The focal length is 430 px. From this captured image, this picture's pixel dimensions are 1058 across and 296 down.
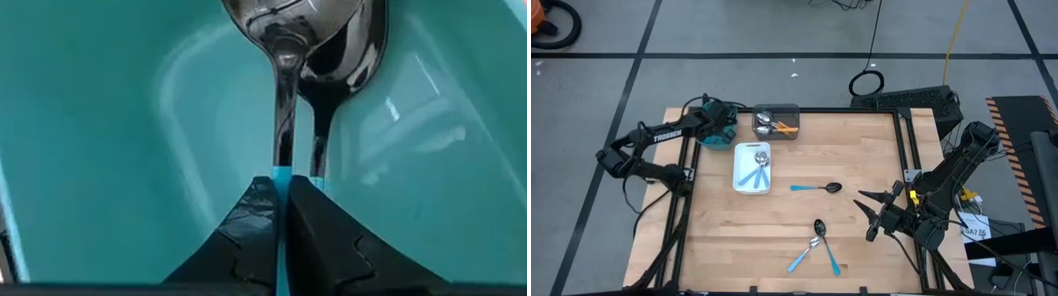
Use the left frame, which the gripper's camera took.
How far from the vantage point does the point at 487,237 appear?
15.1 centimetres

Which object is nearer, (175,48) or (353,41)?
(353,41)

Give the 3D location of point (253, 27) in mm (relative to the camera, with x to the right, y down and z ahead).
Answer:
(-3, -31, 107)

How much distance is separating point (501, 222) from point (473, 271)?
0.019m

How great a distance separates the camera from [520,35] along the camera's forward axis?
10.7 centimetres

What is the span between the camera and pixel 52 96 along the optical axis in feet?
0.517

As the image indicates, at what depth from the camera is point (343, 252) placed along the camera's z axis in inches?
2.74

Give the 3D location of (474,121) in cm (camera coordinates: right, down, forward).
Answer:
(7.4, -1.0, 15.5)

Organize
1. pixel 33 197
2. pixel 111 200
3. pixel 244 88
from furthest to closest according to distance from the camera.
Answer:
pixel 244 88
pixel 111 200
pixel 33 197

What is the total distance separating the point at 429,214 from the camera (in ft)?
0.518

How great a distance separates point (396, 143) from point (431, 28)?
44 millimetres

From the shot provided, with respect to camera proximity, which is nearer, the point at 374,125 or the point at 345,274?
the point at 345,274

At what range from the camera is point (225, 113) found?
18.8 centimetres

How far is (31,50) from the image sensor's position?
15.1 centimetres

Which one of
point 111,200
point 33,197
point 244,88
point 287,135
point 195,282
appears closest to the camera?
point 195,282

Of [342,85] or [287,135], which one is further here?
[342,85]

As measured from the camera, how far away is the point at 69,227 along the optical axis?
0.463 ft

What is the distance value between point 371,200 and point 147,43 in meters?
0.115

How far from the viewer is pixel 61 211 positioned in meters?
0.141

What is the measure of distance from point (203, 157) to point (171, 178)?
0.017m

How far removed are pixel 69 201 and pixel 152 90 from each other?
71 mm

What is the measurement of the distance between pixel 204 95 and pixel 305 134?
51 millimetres

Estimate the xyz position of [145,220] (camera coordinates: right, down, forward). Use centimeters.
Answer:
(-4.7, 2.9, 17.0)
